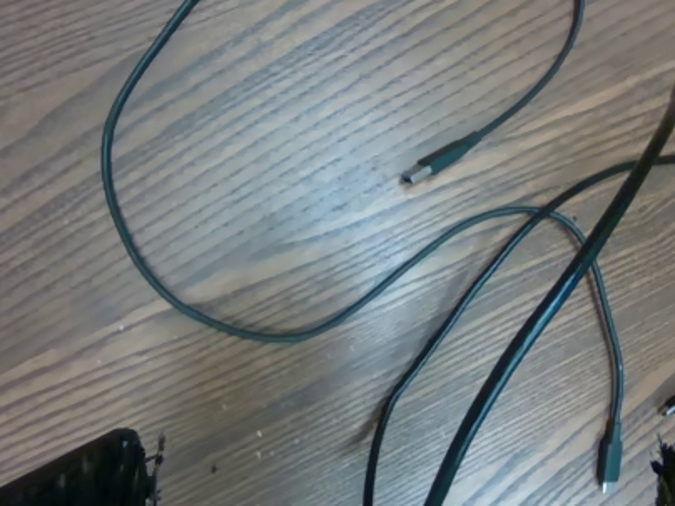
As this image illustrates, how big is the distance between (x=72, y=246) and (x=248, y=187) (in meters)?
0.090

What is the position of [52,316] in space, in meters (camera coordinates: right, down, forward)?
(-0.139, 0.032, 0.288)

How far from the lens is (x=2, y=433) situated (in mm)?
284

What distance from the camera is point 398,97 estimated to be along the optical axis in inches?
11.77

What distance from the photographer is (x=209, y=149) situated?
29.4 centimetres

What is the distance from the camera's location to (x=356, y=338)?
11.48 inches

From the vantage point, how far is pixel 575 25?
0.303 m

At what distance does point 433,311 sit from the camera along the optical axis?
0.963 ft

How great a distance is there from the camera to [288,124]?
0.296 meters

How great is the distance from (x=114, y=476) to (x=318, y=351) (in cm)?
20.2

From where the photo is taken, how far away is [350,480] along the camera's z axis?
11.32 inches

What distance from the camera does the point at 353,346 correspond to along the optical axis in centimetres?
29.1

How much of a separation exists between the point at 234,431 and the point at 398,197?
0.491ft

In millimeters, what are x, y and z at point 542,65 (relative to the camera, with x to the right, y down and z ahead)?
(118, -108, 303)

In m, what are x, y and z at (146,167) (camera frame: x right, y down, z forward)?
(-0.095, -0.043, 0.293)

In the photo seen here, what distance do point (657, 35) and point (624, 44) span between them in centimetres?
2.3

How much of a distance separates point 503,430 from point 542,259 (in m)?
0.099

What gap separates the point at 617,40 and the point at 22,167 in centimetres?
33.0
